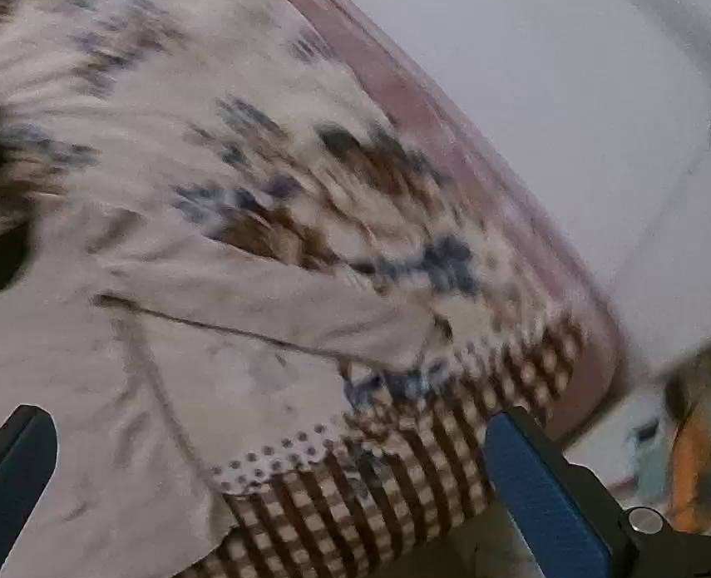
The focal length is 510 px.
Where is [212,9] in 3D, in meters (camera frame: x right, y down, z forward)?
(-0.230, -0.477, 0.758)

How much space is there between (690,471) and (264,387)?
1.846ft

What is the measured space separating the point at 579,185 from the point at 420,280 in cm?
28.0

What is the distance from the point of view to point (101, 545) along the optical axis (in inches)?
18.10

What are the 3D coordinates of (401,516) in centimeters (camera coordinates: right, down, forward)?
(5.8, 25.4, 53.9)

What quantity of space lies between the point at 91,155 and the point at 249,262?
0.29 metres

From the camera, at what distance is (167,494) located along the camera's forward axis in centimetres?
49.9

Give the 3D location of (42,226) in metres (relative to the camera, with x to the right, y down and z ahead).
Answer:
(-0.401, -0.078, 0.572)

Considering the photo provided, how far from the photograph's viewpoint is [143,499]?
0.49 m

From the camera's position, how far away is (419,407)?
58.1cm

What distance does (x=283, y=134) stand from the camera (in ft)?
2.24

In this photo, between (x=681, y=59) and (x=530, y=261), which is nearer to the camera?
(x=681, y=59)

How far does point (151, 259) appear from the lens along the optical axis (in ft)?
1.94

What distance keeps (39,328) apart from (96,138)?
0.29 metres

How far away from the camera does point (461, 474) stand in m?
0.56

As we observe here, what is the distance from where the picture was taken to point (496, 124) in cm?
75.5

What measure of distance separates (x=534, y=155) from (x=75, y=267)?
2.165ft

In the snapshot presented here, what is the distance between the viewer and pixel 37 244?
1.857 ft

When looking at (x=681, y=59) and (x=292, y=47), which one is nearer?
(x=681, y=59)

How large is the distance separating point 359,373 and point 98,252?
1.163 feet

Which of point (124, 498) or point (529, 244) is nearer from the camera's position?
point (124, 498)
